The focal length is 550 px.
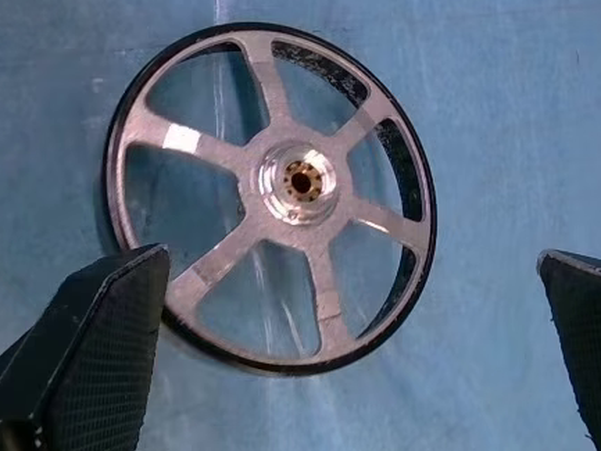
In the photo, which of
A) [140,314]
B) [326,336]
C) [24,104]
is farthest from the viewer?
[326,336]

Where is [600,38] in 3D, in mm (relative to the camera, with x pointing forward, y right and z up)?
(244, 135, 84)

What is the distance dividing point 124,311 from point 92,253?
56mm

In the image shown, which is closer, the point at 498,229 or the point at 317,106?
the point at 317,106

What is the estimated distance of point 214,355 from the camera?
0.139 meters

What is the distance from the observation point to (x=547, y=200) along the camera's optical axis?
226mm

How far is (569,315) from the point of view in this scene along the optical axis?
0.094 m

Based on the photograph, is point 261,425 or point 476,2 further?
point 476,2

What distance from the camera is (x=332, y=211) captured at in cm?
14.4

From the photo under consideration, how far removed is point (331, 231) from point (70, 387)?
0.089m

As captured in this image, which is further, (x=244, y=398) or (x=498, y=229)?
(x=498, y=229)

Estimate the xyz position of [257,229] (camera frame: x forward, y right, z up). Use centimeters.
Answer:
(13.6, -1.1, -0.1)

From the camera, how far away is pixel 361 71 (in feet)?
0.498

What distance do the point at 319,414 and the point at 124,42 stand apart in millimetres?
120

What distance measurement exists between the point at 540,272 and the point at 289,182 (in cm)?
6.3

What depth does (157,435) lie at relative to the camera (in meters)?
0.144

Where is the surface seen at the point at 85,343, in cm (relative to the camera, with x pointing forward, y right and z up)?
(6.8, -2.6, -1.5)

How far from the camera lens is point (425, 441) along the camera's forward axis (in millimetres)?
195

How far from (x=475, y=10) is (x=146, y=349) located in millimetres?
172

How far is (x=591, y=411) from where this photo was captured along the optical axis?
0.087 m

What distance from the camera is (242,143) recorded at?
0.148 m

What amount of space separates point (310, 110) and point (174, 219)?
0.052m

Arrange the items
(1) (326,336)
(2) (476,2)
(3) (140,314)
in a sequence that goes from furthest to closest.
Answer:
(2) (476,2) → (1) (326,336) → (3) (140,314)
